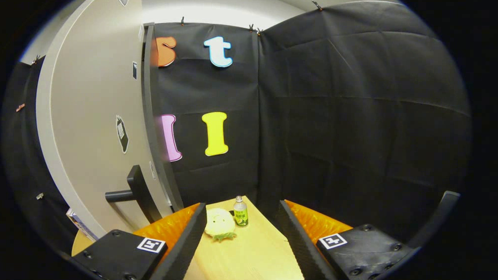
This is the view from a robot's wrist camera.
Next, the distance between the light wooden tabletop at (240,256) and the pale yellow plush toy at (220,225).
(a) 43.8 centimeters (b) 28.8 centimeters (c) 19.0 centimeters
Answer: (c)
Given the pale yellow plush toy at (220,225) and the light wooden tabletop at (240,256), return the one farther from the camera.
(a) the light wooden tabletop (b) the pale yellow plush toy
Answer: (b)
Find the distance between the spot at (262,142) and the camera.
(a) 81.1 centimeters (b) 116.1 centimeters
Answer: (b)
